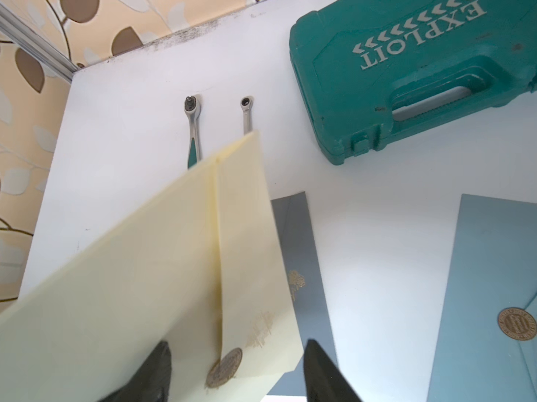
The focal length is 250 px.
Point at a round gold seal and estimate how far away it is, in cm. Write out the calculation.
Pixel: (516, 322)
Endpoints: (513, 338), (522, 309)
Size in pixels = √((522 − 513)² + (338 − 309)²) = 30 px
Physical size ≈ 2.6 cm
Distance from the camera = focal length × physical size ÷ size in pixels = 250 × 2.6 ÷ 30 = 21.7 cm
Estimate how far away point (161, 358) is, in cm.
8.7
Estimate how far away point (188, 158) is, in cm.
42.2
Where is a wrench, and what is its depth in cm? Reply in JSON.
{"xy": [246, 103], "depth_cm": 40.3}
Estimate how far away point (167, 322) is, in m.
0.096
